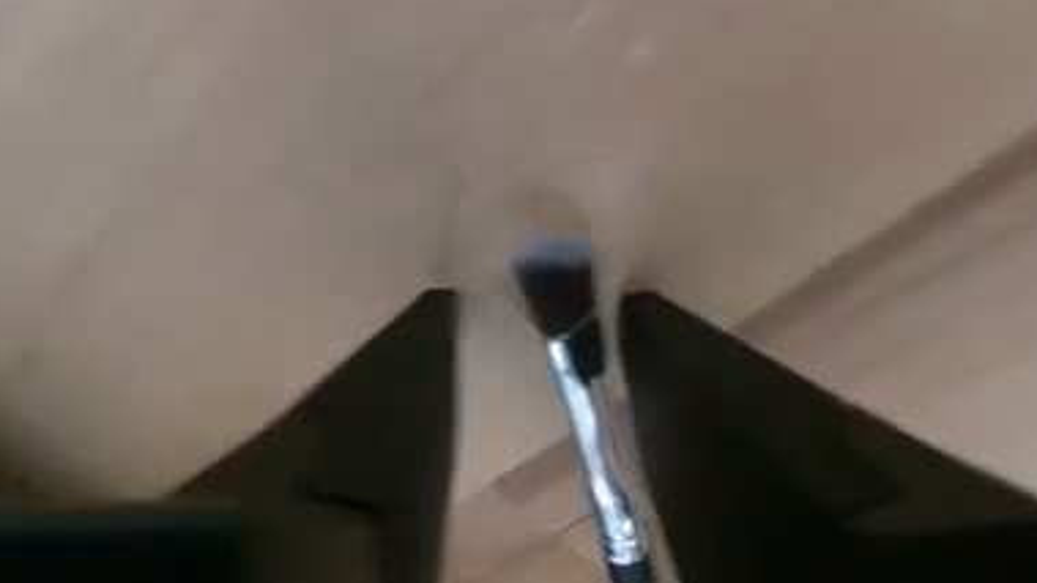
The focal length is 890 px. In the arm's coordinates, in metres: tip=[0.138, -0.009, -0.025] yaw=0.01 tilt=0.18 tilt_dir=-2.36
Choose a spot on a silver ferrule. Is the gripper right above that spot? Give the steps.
Silver ferrule: at (575, 400)
Going straight down, the gripper lands at: (548, 337)
Gap right in the picture ≈ 0.004 m
Gap up in the picture ≈ -0.007 m
Picture right, in the arm's axes = (cos(yaw), sin(yaw)) = (cos(0.01), sin(0.01)) = (1.000, 0.010)
Picture up, in the arm's axes = (-sin(yaw), cos(yaw)) = (-0.010, 1.000)
Move = gap right × picture right + gap up × picture up = 0.004 × (1.000, 0.010) + (-0.007) × (-0.010, 1.000) = (0.004, -0.007) m
Target = tip + move = (0.138, -0.009) + (0.004, -0.007) = (0.142, -0.016) m
Distance to move = √(0.004² + (-0.007)²) = 0.008 m
Lined up (within 0.02 m)? 0.008 < 0.02, so yes
